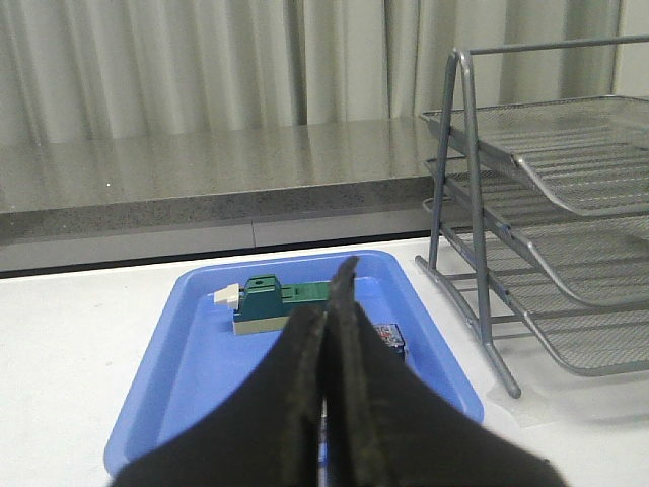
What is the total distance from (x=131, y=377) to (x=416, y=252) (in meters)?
0.392

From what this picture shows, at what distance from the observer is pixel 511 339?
478 millimetres

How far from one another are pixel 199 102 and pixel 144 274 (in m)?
0.643

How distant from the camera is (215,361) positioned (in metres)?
0.473

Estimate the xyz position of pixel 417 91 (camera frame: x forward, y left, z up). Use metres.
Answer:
(1.238, -0.228, 0.321)

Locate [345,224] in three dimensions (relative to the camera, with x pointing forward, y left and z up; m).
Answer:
(0.731, -0.029, -0.005)

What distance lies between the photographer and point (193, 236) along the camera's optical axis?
716 mm

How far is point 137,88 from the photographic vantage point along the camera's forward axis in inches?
47.81

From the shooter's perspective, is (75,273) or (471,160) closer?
(471,160)

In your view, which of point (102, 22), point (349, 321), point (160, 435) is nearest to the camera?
point (349, 321)

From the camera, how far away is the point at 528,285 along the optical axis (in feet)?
1.815

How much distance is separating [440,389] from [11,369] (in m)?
0.411

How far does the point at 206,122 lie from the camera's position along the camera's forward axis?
4.072 feet

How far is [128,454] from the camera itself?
336mm

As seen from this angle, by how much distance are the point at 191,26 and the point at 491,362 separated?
1.027m

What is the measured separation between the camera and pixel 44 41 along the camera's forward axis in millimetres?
1149

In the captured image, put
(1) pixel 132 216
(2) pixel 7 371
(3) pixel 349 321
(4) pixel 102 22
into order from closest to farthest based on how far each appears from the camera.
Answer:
(3) pixel 349 321
(2) pixel 7 371
(1) pixel 132 216
(4) pixel 102 22

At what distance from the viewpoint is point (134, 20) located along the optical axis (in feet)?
3.809

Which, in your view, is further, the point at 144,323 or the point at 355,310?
the point at 144,323

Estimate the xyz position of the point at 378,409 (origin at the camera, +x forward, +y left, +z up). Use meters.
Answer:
(0.072, -0.008, -0.027)

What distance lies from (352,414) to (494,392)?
380mm

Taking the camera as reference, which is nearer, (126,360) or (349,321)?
(349,321)
